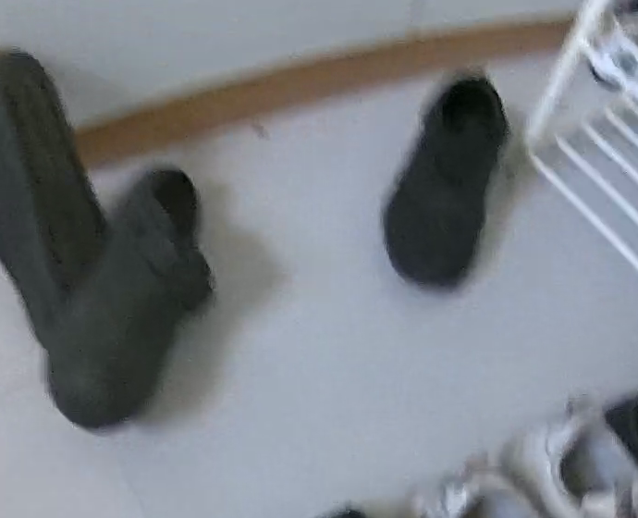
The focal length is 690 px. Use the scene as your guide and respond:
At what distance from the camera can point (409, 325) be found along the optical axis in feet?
2.331

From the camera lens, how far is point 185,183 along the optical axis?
2.334 feet

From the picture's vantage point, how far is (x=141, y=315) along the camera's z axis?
564mm

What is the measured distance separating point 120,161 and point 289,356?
31.8 cm

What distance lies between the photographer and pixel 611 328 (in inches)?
29.15

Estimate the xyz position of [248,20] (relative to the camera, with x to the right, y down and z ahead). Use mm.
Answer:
(-72, -264, 718)

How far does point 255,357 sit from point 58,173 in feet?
0.858

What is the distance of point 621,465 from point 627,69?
2.361 feet

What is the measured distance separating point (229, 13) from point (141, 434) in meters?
0.442

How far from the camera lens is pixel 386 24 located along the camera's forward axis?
0.826m

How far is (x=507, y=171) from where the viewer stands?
2.839 ft

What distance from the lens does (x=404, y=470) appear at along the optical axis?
615 mm

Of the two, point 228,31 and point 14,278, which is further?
point 228,31

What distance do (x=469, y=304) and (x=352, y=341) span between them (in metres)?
0.141

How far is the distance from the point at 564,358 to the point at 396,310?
0.193 meters

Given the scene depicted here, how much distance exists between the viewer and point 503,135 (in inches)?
29.77

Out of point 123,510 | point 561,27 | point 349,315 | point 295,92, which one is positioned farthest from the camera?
point 561,27

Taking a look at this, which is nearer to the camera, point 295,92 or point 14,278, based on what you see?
point 14,278

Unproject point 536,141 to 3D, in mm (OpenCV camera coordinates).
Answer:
(269, -153, 818)

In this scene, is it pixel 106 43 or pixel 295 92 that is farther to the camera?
pixel 295 92

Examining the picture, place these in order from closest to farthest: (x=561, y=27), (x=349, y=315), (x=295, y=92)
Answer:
1. (x=349, y=315)
2. (x=295, y=92)
3. (x=561, y=27)

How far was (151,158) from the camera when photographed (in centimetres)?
81.2

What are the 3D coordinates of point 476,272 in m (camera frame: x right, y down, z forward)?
(0.178, 0.011, 0.763)
